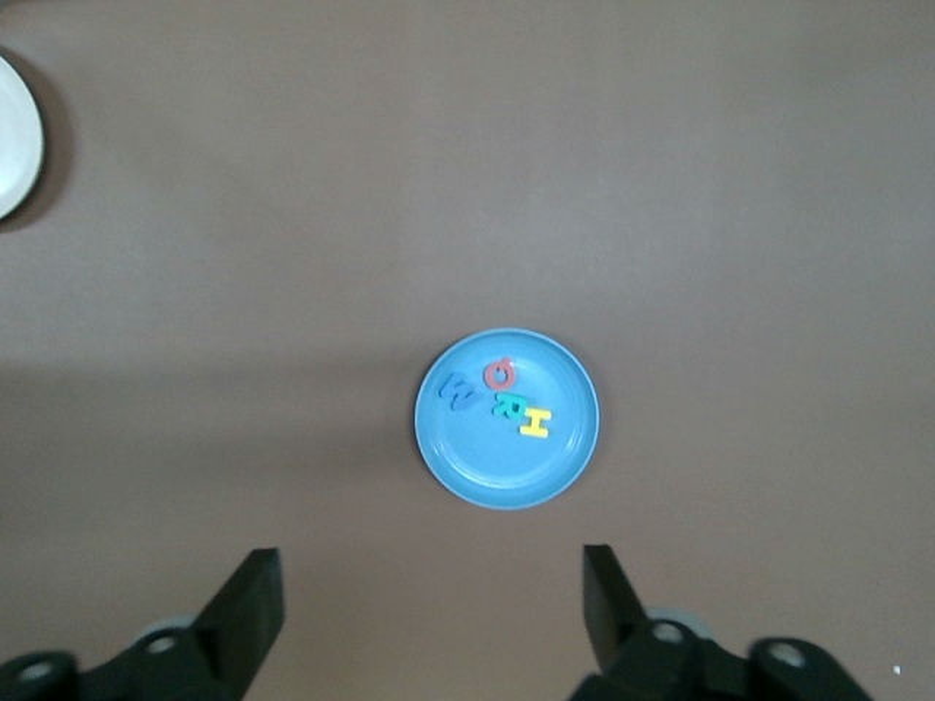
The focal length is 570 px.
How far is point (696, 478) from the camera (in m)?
0.634
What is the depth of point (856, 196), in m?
0.602
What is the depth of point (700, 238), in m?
0.607
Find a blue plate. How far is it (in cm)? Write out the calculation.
Pixel: (507, 415)
Edges: (415, 419), (598, 419)
Apparent size = 598 - 415 = 183 px
True size ≈ 19.6 cm
Distance = focal length × true size / apparent size = 570 × 19.6 / 183 = 61.0 cm
